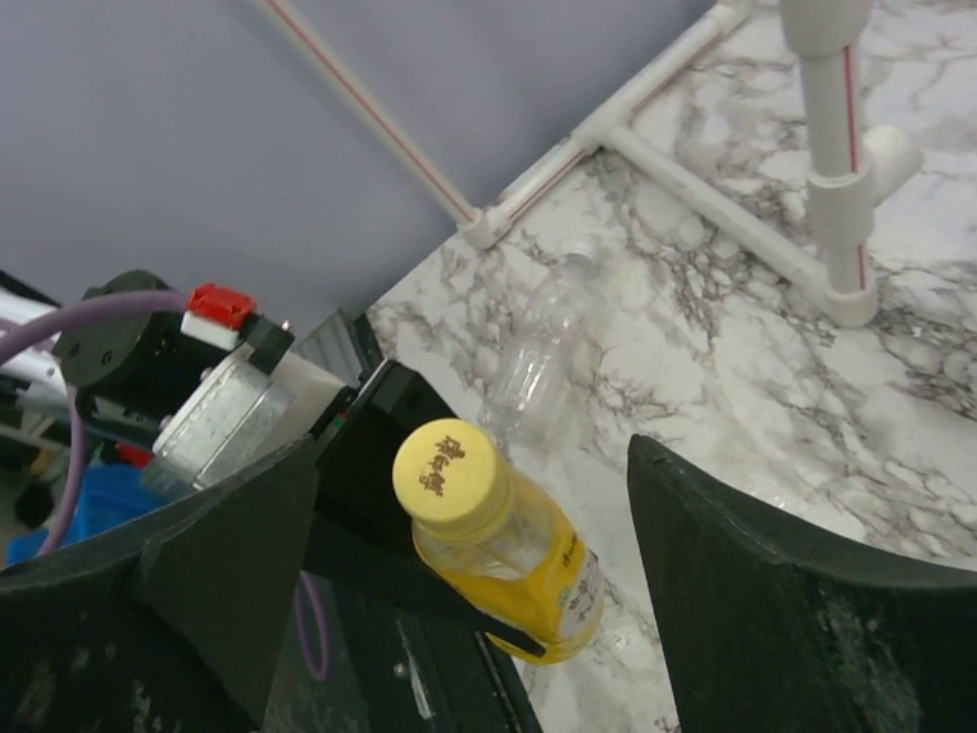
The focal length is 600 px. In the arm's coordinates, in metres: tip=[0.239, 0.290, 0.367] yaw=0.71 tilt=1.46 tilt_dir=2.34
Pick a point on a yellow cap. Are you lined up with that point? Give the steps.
Yellow cap: pixel (452, 484)
Going straight down, the gripper lands at: (495, 467)
Error right in the image ≈ -0.011 m
Error up in the image ≈ -0.004 m
Image right, in the arm's axes = (cos(yaw), sin(yaw)) = (cos(0.71), sin(0.71)) = (0.758, 0.652)
Image up, in the arm's axes = (-sin(yaw), cos(yaw)) = (-0.652, 0.758)
Move = error right · image right + error up · image up = -0.011 · (0.758, 0.652) + (-0.004) · (-0.652, 0.758) = (-0.006, -0.010) m
New position = tip + move = (0.239, 0.290) + (-0.006, -0.010) = (0.233, 0.280) m
Length of the move = √((-0.006)² + (-0.010)²) = 0.012 m
Lined up (within 0.02 m)? 0.012 < 0.02, so yes
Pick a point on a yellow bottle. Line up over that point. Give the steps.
Yellow bottle: pixel (490, 530)
Going straight down, the gripper lands at: (495, 467)
Error right in the image ≈ -0.010 m
Error up in the image ≈ -0.011 m
Image right, in the arm's axes = (cos(yaw), sin(yaw)) = (cos(0.71), sin(0.71)) = (0.758, 0.652)
Image up, in the arm's axes = (-sin(yaw), cos(yaw)) = (-0.652, 0.758)
Move = error right · image right + error up · image up = -0.010 · (0.758, 0.652) + (-0.011) · (-0.652, 0.758) = (0.000, -0.015) m
New position = tip + move = (0.239, 0.290) + (0.000, -0.015) = (0.239, 0.275) m
Length of the move = √(0.000² + (-0.015)²) = 0.015 m
Lined up before moving (within 0.02 m)? 0.015 < 0.02, so yes
